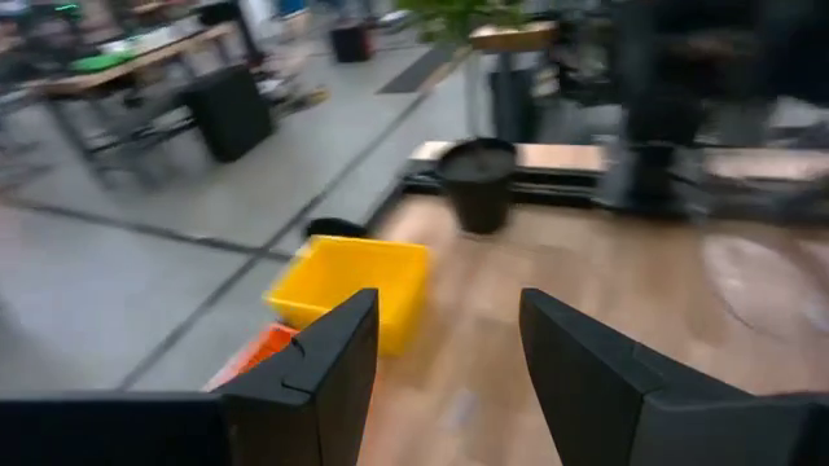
### From the middle of the image, which direction, left or right, should a sideways sweep go so that it reaches the border having never met the orange basket at <272, 335>?
right

### To set a cup down as far from the orange basket at <272, 335> as possible, which side of the image should it go on, right or left?
right

